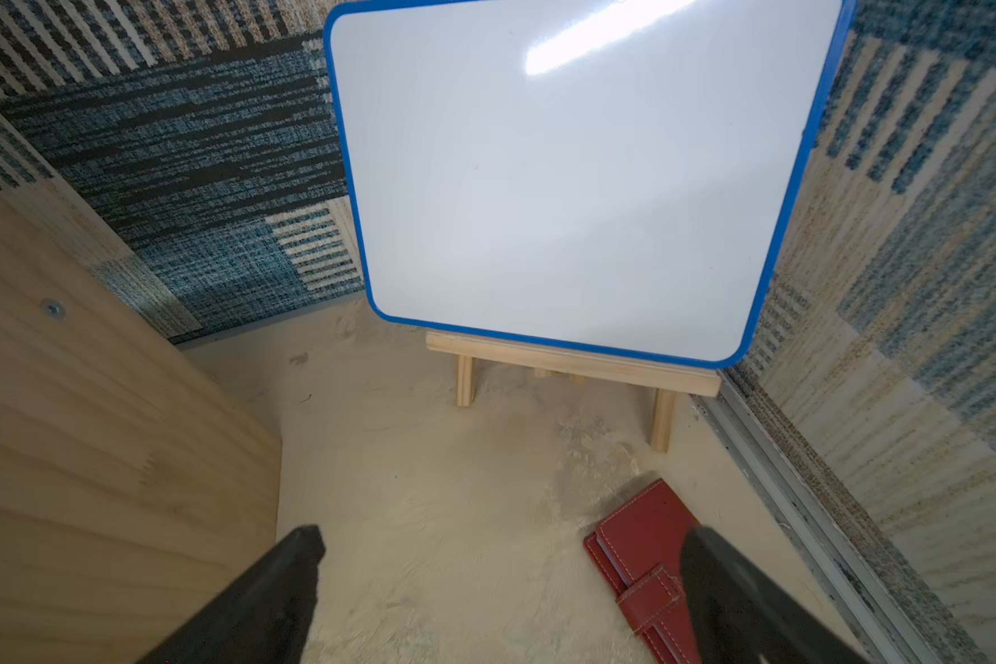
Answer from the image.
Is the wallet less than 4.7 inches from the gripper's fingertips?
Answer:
No
